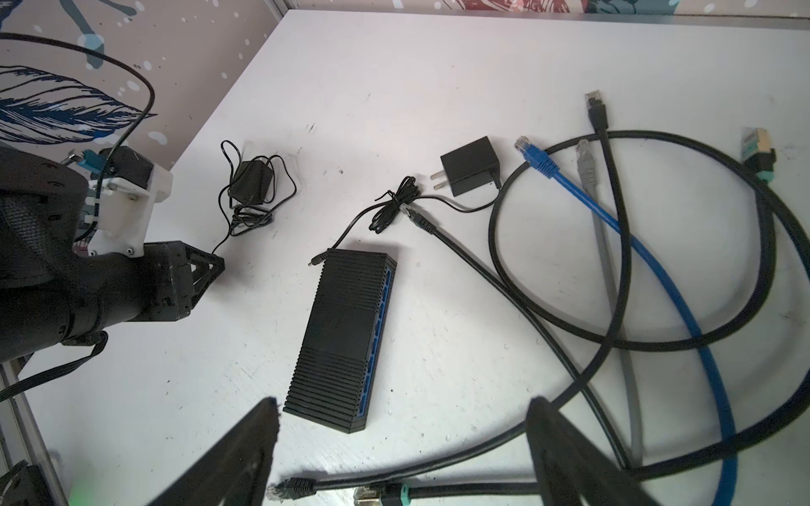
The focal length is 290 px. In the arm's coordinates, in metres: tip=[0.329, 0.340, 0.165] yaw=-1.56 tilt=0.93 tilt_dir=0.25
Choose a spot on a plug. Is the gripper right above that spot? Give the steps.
Plug: pixel (471, 164)
Spot straight below the gripper: (457, 397)
Error right in the image ≈ 0.032 m
Error up in the image ≈ 0.188 m
Image right, in the arm's axes = (cos(yaw), sin(yaw)) = (cos(-1.56), sin(-1.56)) = (0.011, -1.000)
Image up, in the arm's axes = (-sin(yaw), cos(yaw)) = (1.000, 0.011)
Move = error right × image right + error up × image up = 0.032 × (0.011, -1.000) + 0.188 × (1.000, 0.011) = (0.188, -0.030) m
Target = tip + move = (0.329, 0.340) + (0.188, -0.030) = (0.517, 0.310) m
Distance to move = √(0.188² + (-0.030)²) = 0.190 m
Lined up (within 0.02 m)? 0.190 ≥ 0.02, so no
